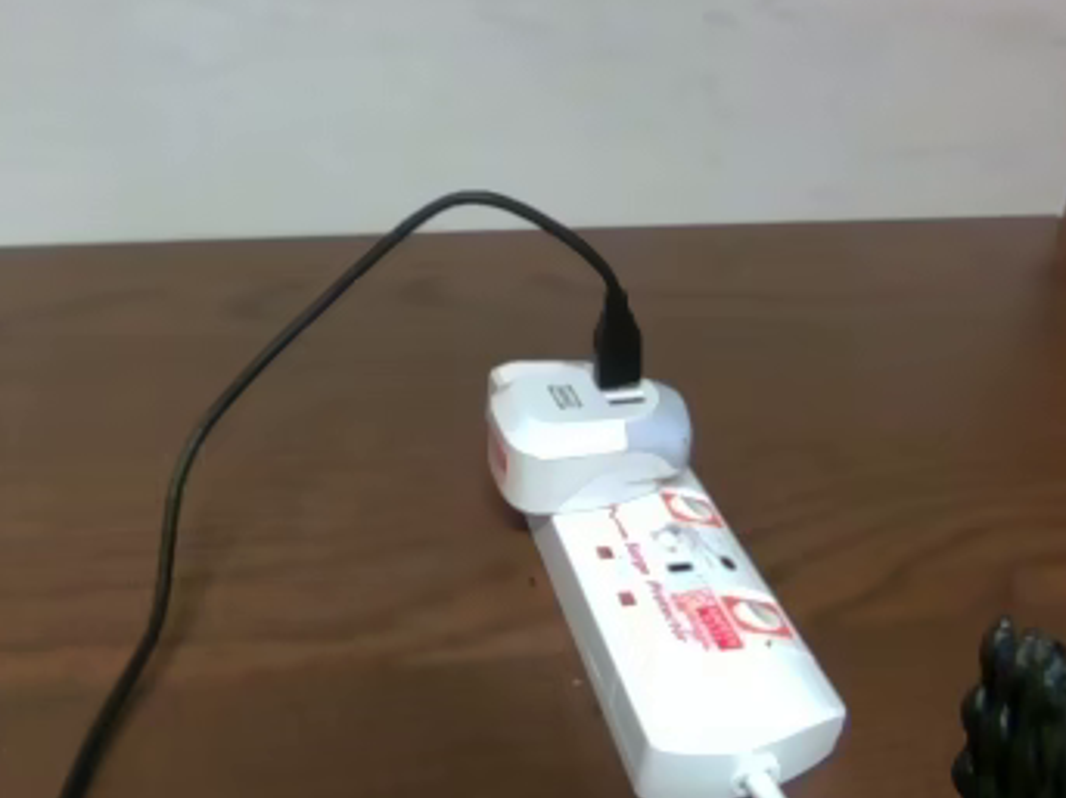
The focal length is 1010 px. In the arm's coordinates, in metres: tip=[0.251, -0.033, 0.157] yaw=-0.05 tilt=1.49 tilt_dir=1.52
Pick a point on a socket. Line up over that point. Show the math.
Socket: at (685, 607)
Where the gripper would land: below the picture
Offset right in the picture ≈ 0.075 m
Offset up in the picture ≈ 0.175 m
Picture right, in the arm's axes = (cos(yaw), sin(yaw)) = (cos(-0.05), sin(-0.05)) = (0.999, -0.050)
Picture up, in the arm's axes = (-sin(yaw), cos(yaw)) = (0.050, 0.999)
Move = offset right × picture right + offset up × picture up = 0.075 × (0.999, -0.050) + 0.175 × (0.050, 0.999) = (0.084, 0.171) m
New position = tip + move = (0.251, -0.033) + (0.084, 0.171) = (0.335, 0.138) m
Length of the move = √(0.084² + 0.171²) = 0.191 m
Lined up before moving (within 0.02 m)? 0.191 ≥ 0.02, so no
